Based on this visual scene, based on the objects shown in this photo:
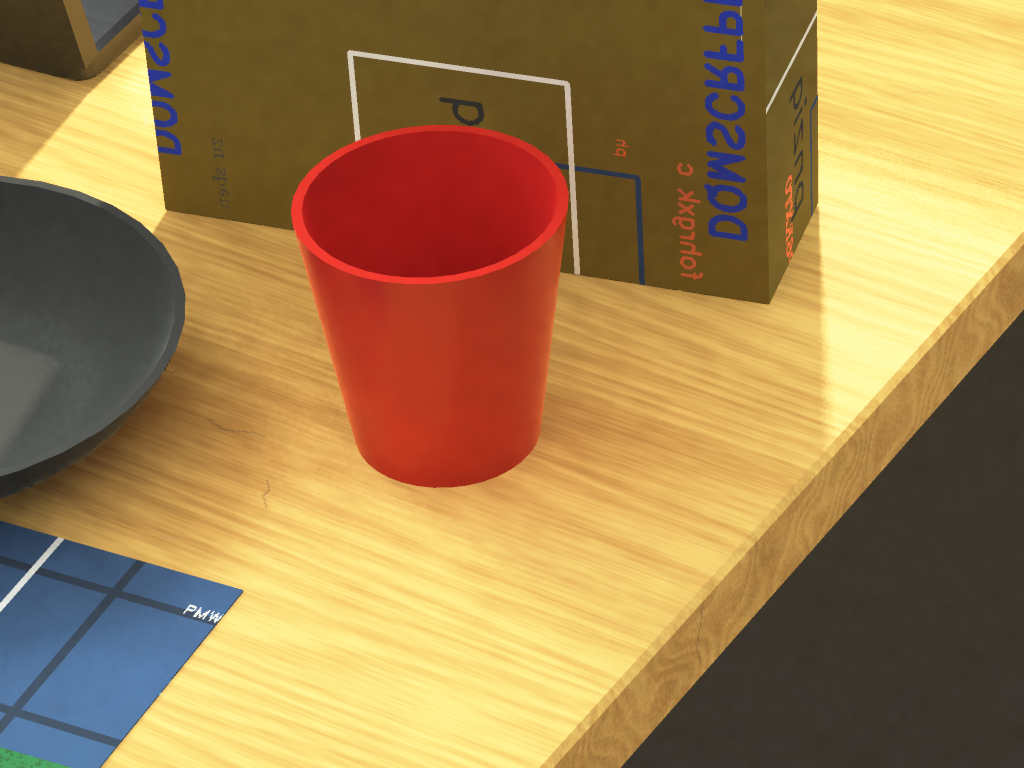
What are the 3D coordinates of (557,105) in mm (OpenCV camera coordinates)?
(13, -82, 1186)

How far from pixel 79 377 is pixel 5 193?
2.74 inches

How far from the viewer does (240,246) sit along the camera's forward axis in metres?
1.245

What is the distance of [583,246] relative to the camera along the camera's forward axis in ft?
3.986

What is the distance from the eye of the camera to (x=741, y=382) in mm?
1177

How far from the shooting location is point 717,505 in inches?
44.58

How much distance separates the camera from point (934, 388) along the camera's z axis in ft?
3.938

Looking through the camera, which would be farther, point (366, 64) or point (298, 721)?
point (366, 64)

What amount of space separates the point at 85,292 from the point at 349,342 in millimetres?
121

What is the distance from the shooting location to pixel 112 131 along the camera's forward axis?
4.263 ft

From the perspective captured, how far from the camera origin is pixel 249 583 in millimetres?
1116

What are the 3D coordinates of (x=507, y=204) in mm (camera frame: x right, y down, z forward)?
(-1, -51, 1149)

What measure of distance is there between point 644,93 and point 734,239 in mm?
54

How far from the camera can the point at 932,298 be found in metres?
1.204

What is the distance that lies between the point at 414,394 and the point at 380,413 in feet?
0.053

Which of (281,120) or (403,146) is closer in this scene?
(403,146)

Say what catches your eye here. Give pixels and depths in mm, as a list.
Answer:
- cup (442, 339): 1103 mm
